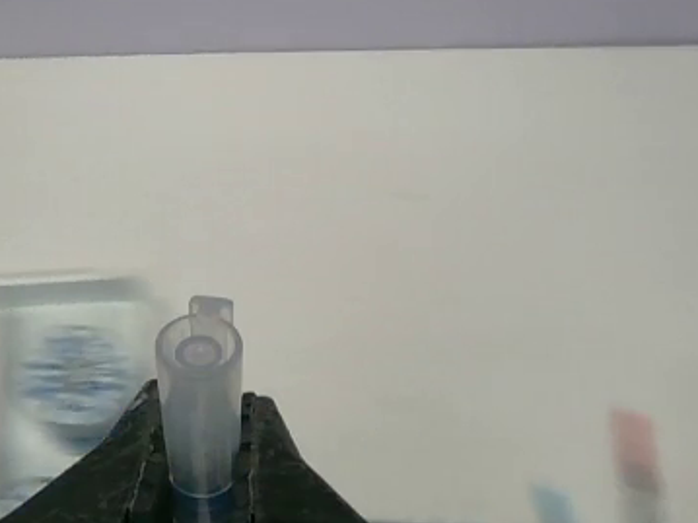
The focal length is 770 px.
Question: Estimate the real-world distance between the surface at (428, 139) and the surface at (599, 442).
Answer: Around 26.2 centimetres, point to point.

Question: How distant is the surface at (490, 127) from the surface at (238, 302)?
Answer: About 25.9 centimetres, straight-line.

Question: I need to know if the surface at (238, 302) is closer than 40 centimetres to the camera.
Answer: nope

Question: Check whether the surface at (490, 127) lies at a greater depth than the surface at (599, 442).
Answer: yep

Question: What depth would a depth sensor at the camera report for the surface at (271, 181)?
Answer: 58.5 centimetres.

